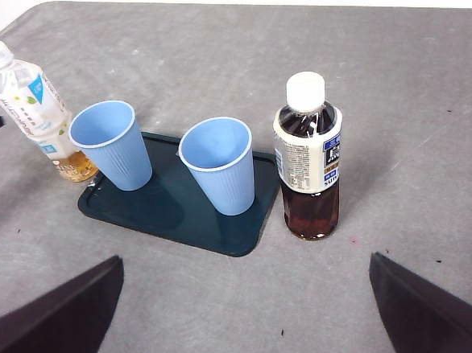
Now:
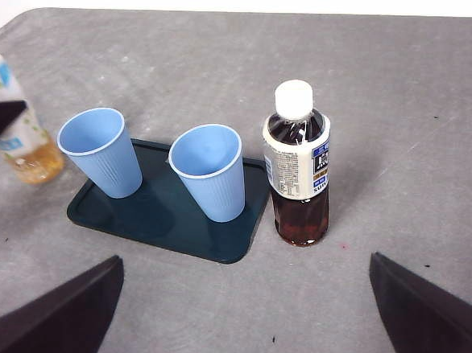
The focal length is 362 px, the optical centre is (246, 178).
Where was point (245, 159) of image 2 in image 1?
[255, 153]
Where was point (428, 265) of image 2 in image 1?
[439, 261]
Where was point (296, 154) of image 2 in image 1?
[307, 147]
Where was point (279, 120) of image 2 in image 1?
[291, 112]
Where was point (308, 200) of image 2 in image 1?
[318, 194]
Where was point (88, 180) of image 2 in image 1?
[99, 172]
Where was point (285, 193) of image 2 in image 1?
[295, 186]
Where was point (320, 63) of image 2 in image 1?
[332, 56]
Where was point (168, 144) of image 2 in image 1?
[178, 137]
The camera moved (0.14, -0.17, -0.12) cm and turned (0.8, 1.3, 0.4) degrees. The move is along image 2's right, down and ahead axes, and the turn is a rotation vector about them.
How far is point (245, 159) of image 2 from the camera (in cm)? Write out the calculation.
Match in image 1: (255, 153)
Lens distortion: small
Corrected for the turn = (255, 153) rotated by (-0.8, -1.3, -0.4) degrees = (247, 158)
Parallax in x = 247 − 245 = 2 px, too small to triangulate
Depth by eye ≈ 52.3 cm
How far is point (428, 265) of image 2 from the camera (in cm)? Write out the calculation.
Match in image 1: (439, 261)
Lens distortion: small
Corrected for the turn = (439, 261) rotated by (-0.8, -1.3, -0.4) degrees = (430, 264)
Parallax in x = 430 − 428 = 2 px, too small to triangulate
Depth by eye ≈ 40.0 cm
